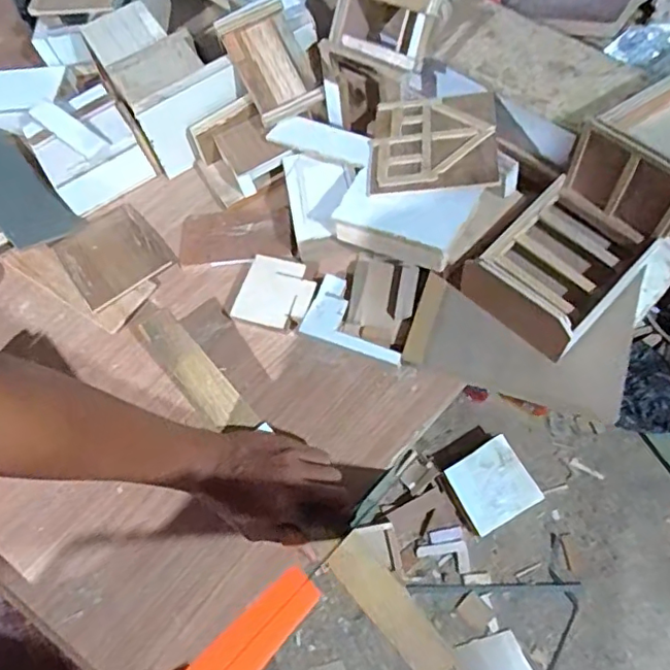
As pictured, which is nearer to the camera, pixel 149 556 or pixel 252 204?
pixel 149 556

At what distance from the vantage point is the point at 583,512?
4.126 ft

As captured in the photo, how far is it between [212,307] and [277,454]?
21.6 cm

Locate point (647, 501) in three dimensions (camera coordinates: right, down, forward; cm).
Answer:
(66.7, 35.5, 124.7)

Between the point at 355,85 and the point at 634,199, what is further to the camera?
the point at 355,85

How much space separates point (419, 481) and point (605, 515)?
406 mm

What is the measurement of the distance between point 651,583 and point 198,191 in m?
1.150

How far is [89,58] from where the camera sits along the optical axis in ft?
2.596

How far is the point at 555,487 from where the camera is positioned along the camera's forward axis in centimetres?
128.1

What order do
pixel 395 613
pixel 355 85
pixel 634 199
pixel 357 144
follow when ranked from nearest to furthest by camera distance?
pixel 395 613
pixel 634 199
pixel 357 144
pixel 355 85

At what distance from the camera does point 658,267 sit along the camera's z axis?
60.6 cm

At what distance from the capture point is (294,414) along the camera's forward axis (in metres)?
0.597

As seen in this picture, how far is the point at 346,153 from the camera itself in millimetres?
653

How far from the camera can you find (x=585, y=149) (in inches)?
22.19

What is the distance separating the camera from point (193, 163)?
2.417 ft

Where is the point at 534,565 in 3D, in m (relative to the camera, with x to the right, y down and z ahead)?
(0.412, 0.476, 1.209)

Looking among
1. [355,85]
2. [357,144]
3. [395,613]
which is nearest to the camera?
[395,613]

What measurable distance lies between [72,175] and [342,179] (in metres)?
0.322

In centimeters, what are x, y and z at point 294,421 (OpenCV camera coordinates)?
(-4.1, 8.7, 59.4)

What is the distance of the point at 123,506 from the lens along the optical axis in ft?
1.881

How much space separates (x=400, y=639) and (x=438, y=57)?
62.3cm

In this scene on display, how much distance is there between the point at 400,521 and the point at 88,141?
936 mm
